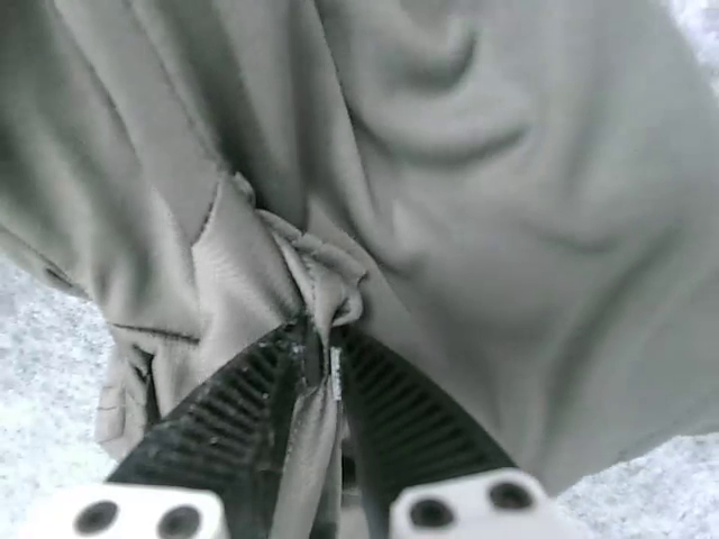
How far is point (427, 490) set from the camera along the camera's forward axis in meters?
0.076

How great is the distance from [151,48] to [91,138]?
2.8cm

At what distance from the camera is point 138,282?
13.9cm

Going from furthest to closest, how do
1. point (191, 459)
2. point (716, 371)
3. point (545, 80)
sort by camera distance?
point (716, 371)
point (545, 80)
point (191, 459)

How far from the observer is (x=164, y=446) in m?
0.088

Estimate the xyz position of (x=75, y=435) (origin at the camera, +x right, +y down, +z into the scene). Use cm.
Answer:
(-9.5, 5.9, 17.5)

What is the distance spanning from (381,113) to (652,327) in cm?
9.1

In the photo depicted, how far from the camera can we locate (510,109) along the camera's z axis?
0.375 feet

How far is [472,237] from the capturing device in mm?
128

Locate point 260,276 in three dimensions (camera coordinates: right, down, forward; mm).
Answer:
(-24, 3, 133)

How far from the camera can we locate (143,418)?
0.153 m

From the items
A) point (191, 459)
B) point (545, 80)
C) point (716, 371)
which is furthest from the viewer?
point (716, 371)

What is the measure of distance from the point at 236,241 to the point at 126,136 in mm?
36

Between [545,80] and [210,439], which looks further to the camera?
[545,80]

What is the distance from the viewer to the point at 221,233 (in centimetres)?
12.8

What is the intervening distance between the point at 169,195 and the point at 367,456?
7.9 centimetres

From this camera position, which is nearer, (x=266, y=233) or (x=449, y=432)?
(x=449, y=432)

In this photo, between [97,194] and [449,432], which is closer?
[449,432]

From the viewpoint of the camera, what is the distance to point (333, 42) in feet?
0.367

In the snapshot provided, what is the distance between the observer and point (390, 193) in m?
0.127

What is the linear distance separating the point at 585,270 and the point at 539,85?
0.159 feet

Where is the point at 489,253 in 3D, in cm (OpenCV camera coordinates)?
(3.5, -0.3, 13.0)

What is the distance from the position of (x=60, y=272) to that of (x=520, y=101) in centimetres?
12.4
